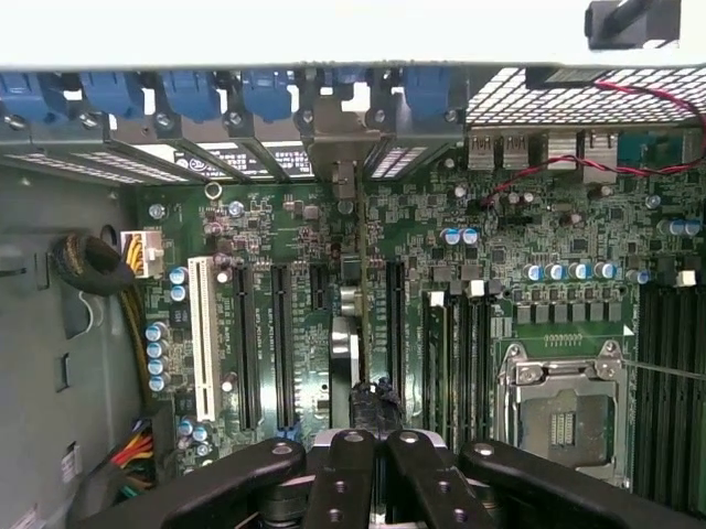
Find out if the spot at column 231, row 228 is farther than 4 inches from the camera Yes.
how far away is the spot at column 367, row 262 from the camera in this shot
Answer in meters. That's 0.24 meters.
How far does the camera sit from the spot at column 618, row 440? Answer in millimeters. 249 millimeters, roughly.
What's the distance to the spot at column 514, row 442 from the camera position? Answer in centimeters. Depth: 25 centimeters.
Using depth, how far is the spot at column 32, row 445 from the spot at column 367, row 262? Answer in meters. About 0.16 meters.
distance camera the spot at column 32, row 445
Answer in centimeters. Looks like 16 centimeters.
